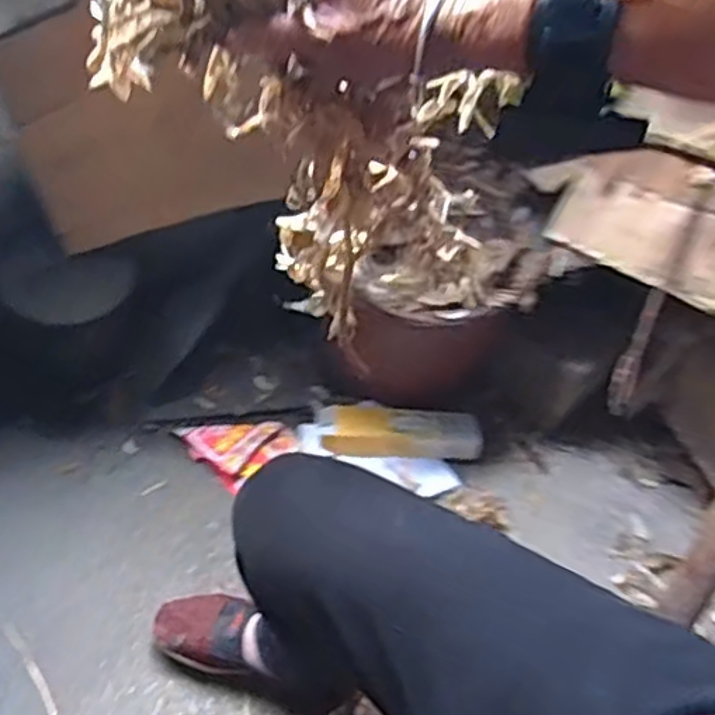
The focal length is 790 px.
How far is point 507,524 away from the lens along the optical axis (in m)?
1.103

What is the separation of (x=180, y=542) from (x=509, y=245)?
0.549 metres

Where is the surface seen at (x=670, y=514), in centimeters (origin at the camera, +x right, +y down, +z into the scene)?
(39.1, 21.1, 115.7)

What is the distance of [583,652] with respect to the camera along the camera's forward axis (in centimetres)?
48.6

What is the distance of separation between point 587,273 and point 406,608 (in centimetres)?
62.6

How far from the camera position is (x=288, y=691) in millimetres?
839

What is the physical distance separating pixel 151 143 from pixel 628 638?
2.322ft

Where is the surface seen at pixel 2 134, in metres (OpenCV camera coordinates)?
(-0.462, -0.291, 0.960)

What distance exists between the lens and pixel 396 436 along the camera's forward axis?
1.129m

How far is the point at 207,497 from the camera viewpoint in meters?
1.039

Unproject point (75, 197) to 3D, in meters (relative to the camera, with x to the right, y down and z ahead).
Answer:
(-0.353, -0.199, 0.936)

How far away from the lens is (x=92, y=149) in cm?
90.5

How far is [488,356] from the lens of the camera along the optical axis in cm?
114.9

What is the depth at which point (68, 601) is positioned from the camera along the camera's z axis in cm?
93.0

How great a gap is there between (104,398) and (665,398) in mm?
747

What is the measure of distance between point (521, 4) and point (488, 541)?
0.313m

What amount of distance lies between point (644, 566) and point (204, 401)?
1.980ft

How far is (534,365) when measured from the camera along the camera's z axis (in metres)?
1.157
